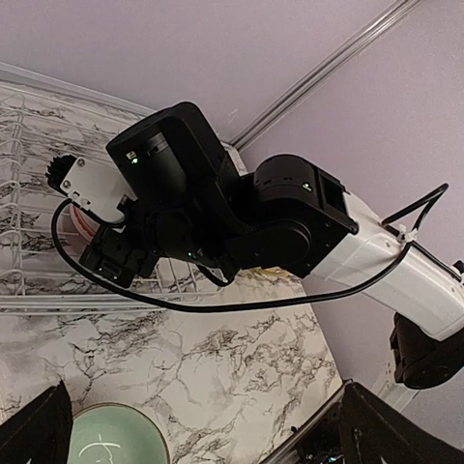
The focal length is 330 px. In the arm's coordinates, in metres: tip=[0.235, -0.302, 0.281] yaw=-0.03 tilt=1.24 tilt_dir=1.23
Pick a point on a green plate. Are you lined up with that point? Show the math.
Green plate: at (112, 434)
Going straight down, the gripper lands at: (23, 426)
Error right in the image ~ 0.080 m
Error up in the image ~ 0.007 m, ignoring height (the point only appears below the landing spot because of the viewpoint)
Image right, in the arm's axes = (cos(yaw), sin(yaw)) = (cos(-0.03), sin(-0.03)) = (1.000, -0.030)
Image up, in the arm's axes = (-sin(yaw), cos(yaw)) = (0.030, 1.000)
Move = error right * image right + error up * image up = 0.080 * (1.000, -0.030) + 0.007 * (0.030, 1.000) = (0.080, 0.005) m
Target = tip + move = (0.235, -0.302) + (0.080, 0.005) = (0.315, -0.297) m
Distance to move = sqrt(0.080**2 + 0.005**2) = 0.080 m
Lined up (within 0.02 m)? 0.080 >= 0.02, so no
